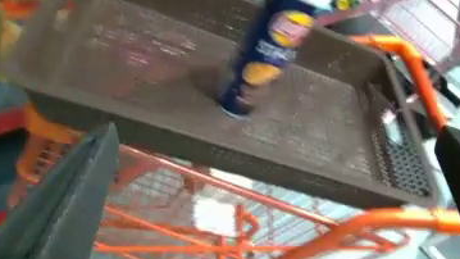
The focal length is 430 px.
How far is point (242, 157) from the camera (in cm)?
48.0
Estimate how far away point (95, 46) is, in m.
0.59
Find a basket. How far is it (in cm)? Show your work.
Location: (122, 51)
Endpoints: (36, 14), (429, 166)
Apparent size = √((429 - 36)² + (166 - 14)²) = 421 px
Actual size ≈ 55.0 cm
Distance from the camera = focal length · actual size / apparent size = 430 · 55.0 / 421 = 56.2 cm
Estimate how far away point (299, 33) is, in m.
0.52
